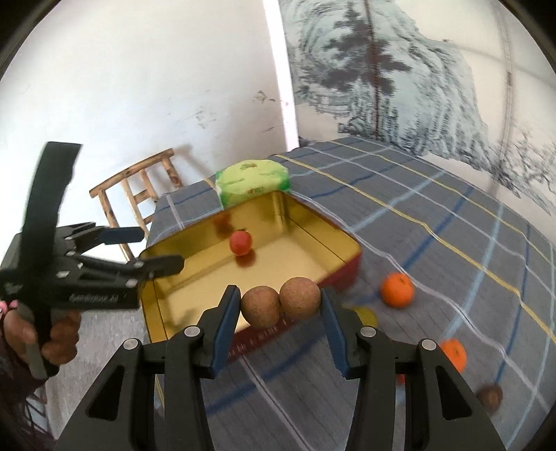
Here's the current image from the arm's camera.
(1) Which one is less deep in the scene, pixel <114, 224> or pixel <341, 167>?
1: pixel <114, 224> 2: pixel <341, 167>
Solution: 2
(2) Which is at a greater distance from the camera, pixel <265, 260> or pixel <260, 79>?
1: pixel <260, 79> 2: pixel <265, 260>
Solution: 1
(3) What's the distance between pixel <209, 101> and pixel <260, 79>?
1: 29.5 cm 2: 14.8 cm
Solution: 1
